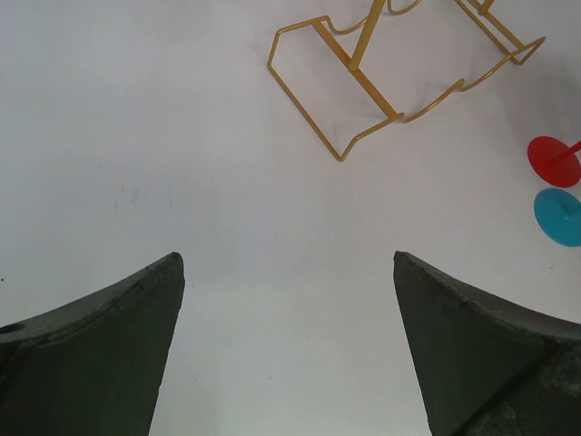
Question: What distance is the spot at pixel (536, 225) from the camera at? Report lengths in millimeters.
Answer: 409 millimeters

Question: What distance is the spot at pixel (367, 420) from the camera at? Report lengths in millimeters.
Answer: 301 millimeters

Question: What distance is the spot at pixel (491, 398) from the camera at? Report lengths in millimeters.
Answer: 77 millimeters

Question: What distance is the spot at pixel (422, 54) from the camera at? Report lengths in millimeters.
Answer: 479 millimeters

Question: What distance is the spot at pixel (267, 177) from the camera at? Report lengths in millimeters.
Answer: 369 millimeters

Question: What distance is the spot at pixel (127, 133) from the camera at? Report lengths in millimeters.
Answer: 359 millimeters

